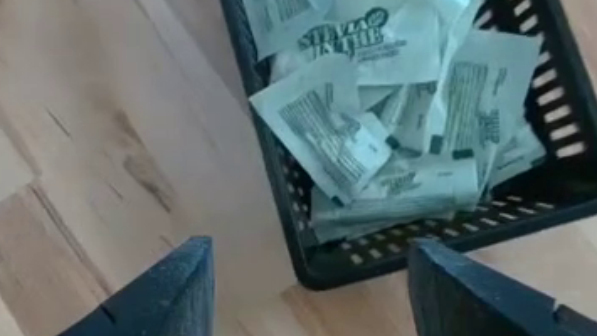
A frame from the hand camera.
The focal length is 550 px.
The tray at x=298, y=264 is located 7 cm from the end effector's fingertips.
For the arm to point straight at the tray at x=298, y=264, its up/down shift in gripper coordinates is 4 cm down.
